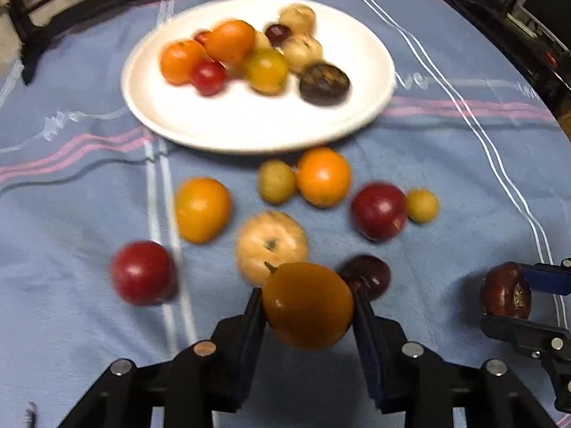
The orange fruit @ x=308, y=305 is roughly 0.035 metres across.
Between the orange fruit @ x=308, y=305 and the blue cloth @ x=448, y=187, the distance is 0.178 metres.
From where the picture was taken, the blue cloth @ x=448, y=187 is about 0.219 metres away.
